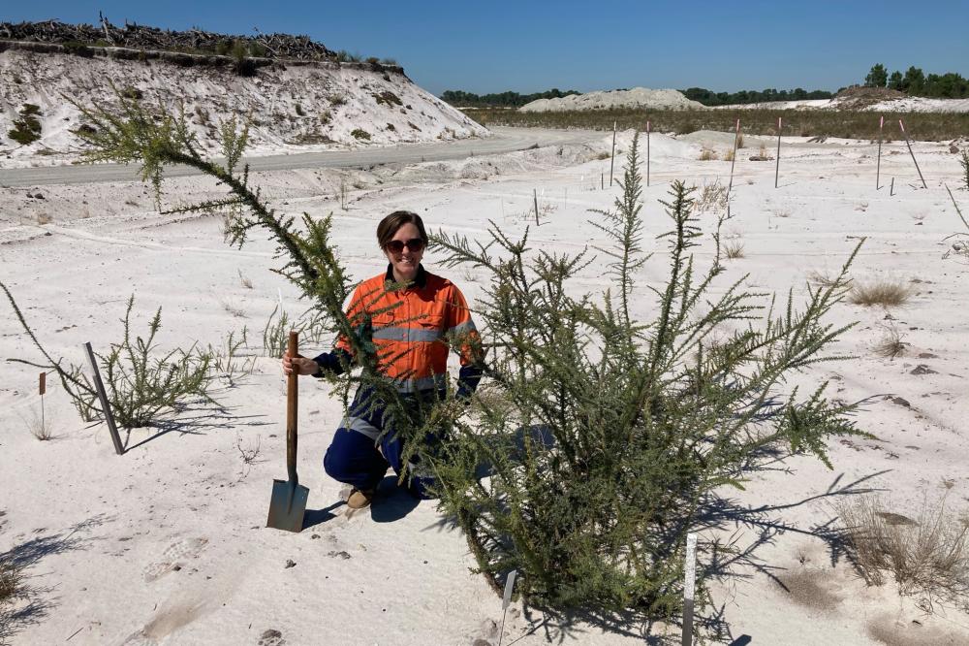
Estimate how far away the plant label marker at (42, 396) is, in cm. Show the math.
Edges: (43, 372), (43, 430)
Real span across the view: about 27.3 cm
Span in pixels = 430 - 372 = 58 px
Focal length: about 660 px
Depth = focal length * real span / span in pixels = 660 * 27.3 / 58 = 310.7 cm
